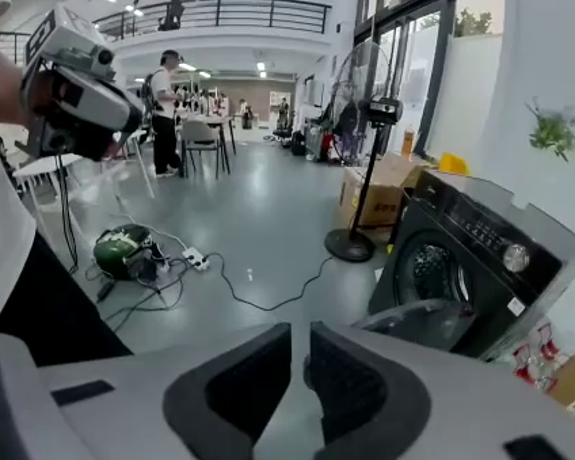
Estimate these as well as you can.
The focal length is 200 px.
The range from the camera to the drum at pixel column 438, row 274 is 0.77 m.
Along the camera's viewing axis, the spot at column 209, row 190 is 2.36 m out.
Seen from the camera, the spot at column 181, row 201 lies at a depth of 2.10 m.
